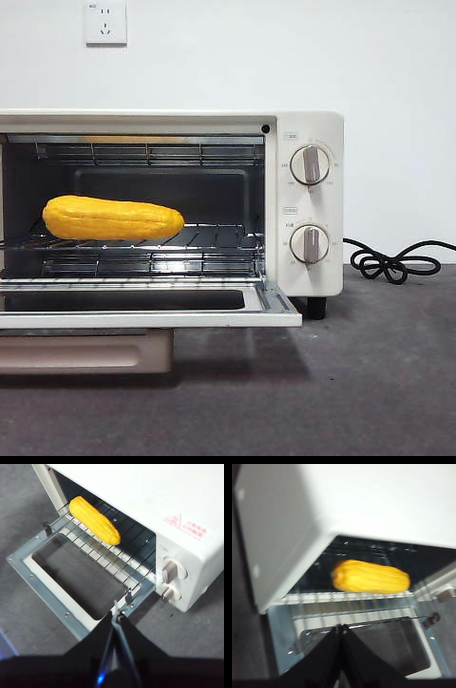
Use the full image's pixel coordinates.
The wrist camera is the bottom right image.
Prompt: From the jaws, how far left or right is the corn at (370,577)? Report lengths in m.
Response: right 0.034

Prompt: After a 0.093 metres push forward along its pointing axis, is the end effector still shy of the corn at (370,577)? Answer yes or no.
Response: yes

